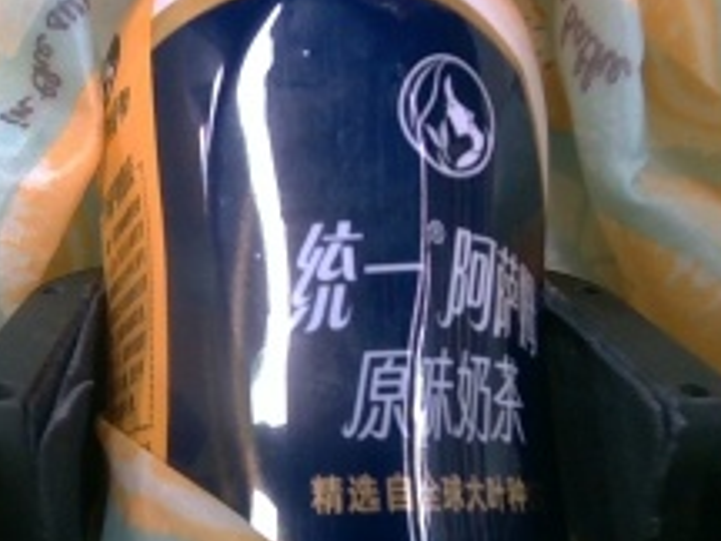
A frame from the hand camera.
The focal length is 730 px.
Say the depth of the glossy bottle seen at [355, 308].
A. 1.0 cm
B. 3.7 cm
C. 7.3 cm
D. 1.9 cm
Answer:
C
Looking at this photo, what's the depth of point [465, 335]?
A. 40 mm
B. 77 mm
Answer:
B
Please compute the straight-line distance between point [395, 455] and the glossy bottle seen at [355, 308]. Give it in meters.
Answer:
0.015 m.
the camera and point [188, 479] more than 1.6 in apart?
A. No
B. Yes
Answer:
B
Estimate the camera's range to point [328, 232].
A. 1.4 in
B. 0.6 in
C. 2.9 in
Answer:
C
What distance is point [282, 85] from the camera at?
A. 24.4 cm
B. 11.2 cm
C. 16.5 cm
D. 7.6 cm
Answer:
D
